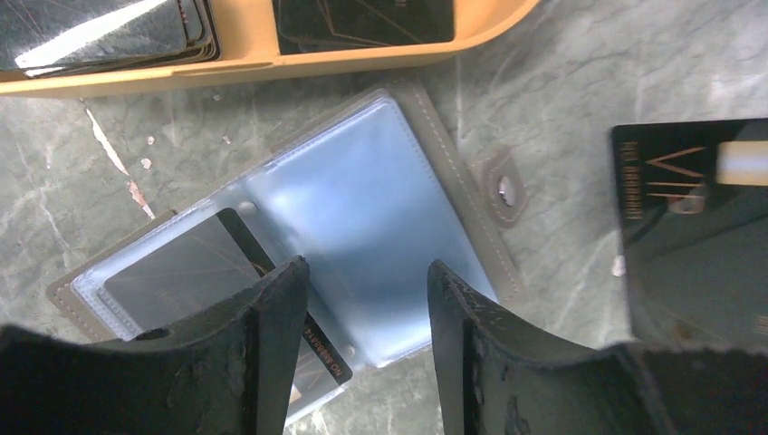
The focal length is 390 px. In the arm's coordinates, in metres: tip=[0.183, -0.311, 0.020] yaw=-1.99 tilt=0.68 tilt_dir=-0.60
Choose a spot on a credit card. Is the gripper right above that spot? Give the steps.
Credit card: pixel (669, 263)
Where the gripper would land: (365, 261)
Offset right in the image: about 0.077 m
Offset up in the image: about 0.016 m
Image right, in the arm's axes = (cos(yaw), sin(yaw)) = (cos(-1.99), sin(-1.99)) = (-0.407, -0.913)
Image up, in the arm's axes = (-sin(yaw), cos(yaw)) = (0.913, -0.407)
Move = offset right * image right + offset up * image up = 0.077 * (-0.407, -0.913) + 0.016 * (0.913, -0.407) = (-0.017, -0.077) m
Goal = tip + move = (0.183, -0.311) + (-0.017, -0.077) = (0.166, -0.388) m
Length of the move = sqrt((-0.017)^2 + (-0.077)^2) = 0.079 m
Lined up (within 0.02 m)? 0.079 >= 0.02, so no
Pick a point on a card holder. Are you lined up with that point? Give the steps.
Card holder: pixel (363, 207)
Where the gripper would land: (365, 261)
Offset right in the image: about -0.001 m
Offset up in the image: about 0.022 m
Image right, in the arm's axes = (cos(yaw), sin(yaw)) = (cos(-1.99), sin(-1.99)) = (-0.407, -0.913)
Image up, in the arm's axes = (-sin(yaw), cos(yaw)) = (0.913, -0.407)
Move = offset right * image right + offset up * image up = -0.001 * (-0.407, -0.913) + 0.022 * (0.913, -0.407) = (0.020, -0.008) m
Goal = tip + move = (0.183, -0.311) + (0.020, -0.008) = (0.203, -0.319) m
Length of the move = sqrt(0.020^2 + (-0.008)^2) = 0.022 m
Lined up (within 0.02 m)? 0.022 >= 0.02, so no
